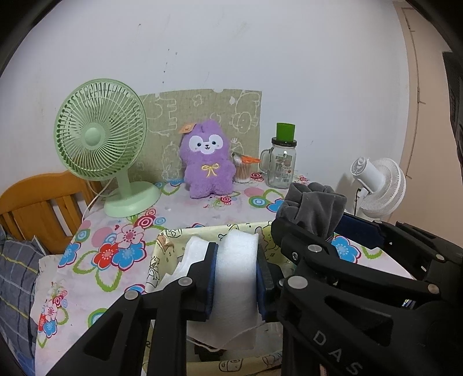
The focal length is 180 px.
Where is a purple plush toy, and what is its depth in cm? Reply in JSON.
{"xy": [207, 161], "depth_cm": 43.4}
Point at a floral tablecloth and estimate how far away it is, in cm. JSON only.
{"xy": [95, 260], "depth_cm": 25.3}
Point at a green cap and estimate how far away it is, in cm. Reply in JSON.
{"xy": [285, 132], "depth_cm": 43.3}
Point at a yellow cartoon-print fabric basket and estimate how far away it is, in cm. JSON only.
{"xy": [162, 245], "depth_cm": 18.2}
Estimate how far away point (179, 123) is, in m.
0.48
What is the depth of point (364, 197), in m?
0.62
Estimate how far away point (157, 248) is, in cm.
17.1
